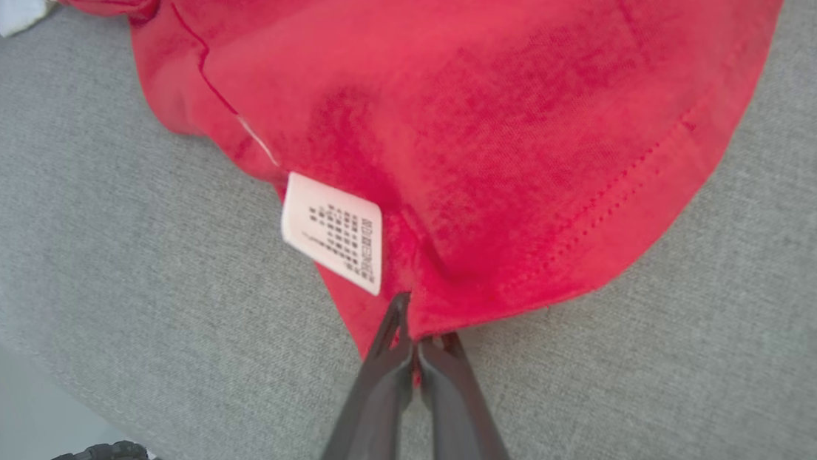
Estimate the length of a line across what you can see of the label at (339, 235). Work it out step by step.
Real size ≈ 2.6 cm
Endpoints: (282, 213), (382, 252)
Apparent size = sqrt((382 - 282)^2 + (252 - 213)^2) = 107 px
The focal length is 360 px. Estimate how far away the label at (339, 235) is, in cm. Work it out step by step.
Distance = focal length * real size / apparent size = 360 * 2.6 / 107 = 8.7 cm
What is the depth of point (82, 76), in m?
0.148
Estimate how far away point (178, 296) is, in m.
0.128
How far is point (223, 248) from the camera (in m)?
0.126
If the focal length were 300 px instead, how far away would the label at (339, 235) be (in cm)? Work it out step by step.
Distance = focal length * real size / apparent size = 300 * 2.6 / 107 = 7.3 cm
